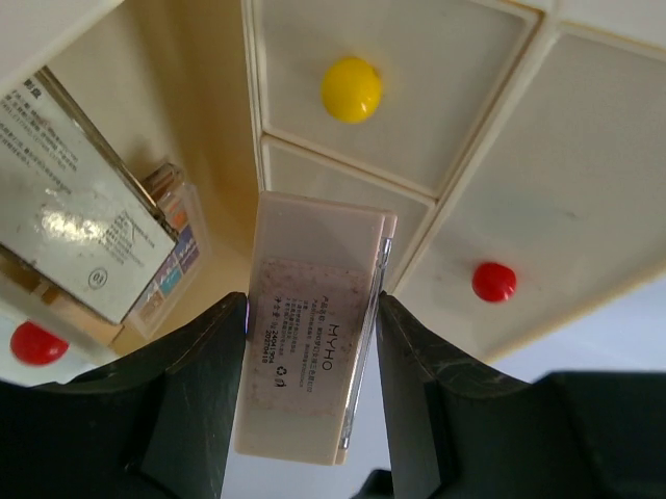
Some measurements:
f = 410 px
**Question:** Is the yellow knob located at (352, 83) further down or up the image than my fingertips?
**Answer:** In the image, the yellow knob located at (352, 83) appears further up.

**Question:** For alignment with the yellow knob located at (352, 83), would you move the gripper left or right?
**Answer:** For the yellow knob located at (352, 83), it's right.

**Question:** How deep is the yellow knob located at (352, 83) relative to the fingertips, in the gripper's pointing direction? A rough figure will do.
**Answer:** About 4 cm along the axis.

